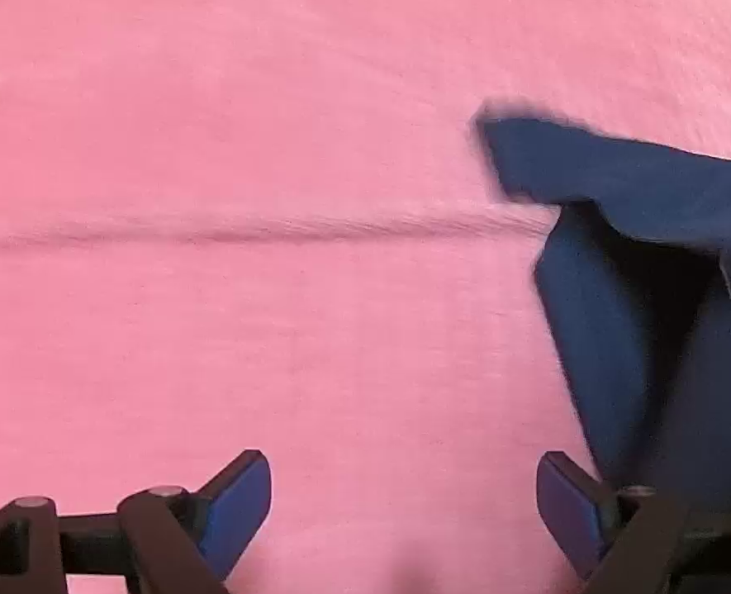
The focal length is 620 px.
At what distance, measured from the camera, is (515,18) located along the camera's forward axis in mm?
554

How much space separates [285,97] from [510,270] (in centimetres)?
20.7

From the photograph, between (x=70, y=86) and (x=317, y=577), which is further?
(x=70, y=86)

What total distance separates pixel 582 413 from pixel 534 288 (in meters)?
0.092

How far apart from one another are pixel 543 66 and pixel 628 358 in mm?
292

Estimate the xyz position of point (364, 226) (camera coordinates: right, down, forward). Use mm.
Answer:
(-1, -46, 404)

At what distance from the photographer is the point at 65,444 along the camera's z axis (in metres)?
0.302

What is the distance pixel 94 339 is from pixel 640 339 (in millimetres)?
351

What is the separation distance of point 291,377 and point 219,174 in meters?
0.147

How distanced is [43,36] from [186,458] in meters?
0.360

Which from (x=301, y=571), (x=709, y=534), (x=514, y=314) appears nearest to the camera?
(x=709, y=534)

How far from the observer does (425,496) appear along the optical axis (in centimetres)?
33.4

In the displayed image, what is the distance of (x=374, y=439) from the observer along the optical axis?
34.4 cm

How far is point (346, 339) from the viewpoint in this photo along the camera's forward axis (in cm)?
36.8

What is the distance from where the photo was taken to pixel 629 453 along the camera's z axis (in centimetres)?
35.9

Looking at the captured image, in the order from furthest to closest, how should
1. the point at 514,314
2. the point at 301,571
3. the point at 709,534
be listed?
the point at 514,314 > the point at 301,571 > the point at 709,534

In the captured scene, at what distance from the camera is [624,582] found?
0.072 meters

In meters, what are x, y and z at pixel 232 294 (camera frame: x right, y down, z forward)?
(-0.079, -0.002, 0.364)

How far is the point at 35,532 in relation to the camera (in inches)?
3.33

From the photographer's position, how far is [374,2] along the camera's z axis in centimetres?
51.5

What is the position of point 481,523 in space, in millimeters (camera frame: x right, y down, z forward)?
(65, 129, 333)

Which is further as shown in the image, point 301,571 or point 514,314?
point 514,314
